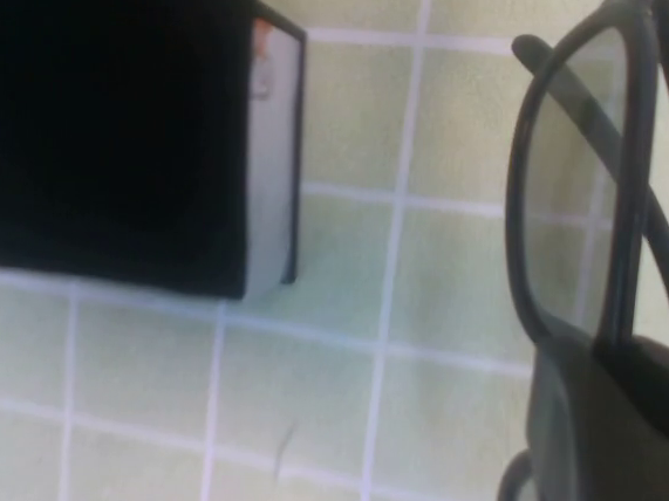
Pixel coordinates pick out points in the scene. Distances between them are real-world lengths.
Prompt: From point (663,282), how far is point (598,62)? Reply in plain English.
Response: The 3D distance between point (663,282) and point (598,62) comes to 55 mm.

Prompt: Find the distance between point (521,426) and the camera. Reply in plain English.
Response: The depth at point (521,426) is 189 mm.

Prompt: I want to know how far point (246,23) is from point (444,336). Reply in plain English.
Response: Measured in 3D, the distance from point (246,23) to point (444,336) is 94 mm.

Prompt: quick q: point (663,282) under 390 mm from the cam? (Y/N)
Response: Y

